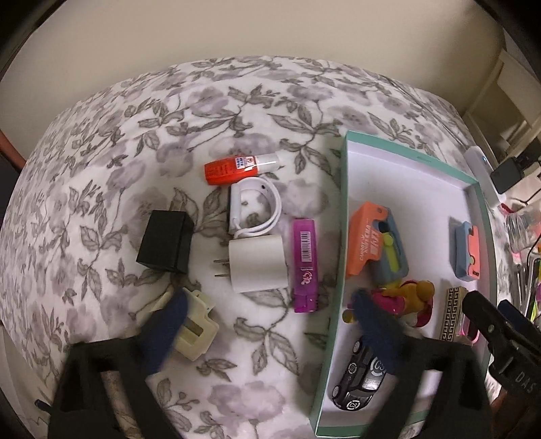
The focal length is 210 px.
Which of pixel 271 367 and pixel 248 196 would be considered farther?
pixel 248 196

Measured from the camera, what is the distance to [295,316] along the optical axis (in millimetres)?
162

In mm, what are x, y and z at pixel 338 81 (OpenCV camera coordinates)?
(121, -264, 278)

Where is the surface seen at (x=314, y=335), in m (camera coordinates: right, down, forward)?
(0.038, 0.087, 0.156)

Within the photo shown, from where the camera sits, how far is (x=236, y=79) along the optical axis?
27.3 cm

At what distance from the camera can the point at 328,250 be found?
0.595ft

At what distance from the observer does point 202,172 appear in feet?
0.693

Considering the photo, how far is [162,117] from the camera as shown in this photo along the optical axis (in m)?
0.248

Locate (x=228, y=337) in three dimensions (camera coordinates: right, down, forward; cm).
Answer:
(-3.5, 8.8, 15.6)

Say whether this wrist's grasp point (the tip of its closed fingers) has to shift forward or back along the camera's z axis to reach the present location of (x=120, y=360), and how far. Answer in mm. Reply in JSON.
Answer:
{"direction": "back", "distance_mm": 81}

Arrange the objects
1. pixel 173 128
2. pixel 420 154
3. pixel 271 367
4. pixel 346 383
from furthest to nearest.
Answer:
pixel 173 128
pixel 420 154
pixel 271 367
pixel 346 383

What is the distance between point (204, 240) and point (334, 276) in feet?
0.401

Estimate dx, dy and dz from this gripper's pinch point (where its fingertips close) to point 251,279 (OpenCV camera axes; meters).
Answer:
(-0.013, 0.000, 0.018)

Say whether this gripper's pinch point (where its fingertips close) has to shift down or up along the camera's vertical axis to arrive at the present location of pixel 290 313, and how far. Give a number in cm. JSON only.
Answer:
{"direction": "down", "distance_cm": 3.3}

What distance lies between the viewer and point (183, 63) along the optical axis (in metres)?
0.318

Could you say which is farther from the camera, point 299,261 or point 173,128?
point 173,128

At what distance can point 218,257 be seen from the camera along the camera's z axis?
18.0 centimetres

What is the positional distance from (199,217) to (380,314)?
0.564 feet

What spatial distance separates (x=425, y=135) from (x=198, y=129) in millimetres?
347

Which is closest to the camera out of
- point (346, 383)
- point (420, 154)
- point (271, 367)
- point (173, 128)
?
point (346, 383)

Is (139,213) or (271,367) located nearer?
(271,367)

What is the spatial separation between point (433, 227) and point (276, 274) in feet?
0.627

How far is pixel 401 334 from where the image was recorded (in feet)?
0.215

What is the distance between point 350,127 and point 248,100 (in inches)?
5.74

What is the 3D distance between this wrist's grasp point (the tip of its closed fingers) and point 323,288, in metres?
0.063

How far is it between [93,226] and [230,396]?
0.807 feet

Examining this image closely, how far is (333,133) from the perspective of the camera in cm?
23.0
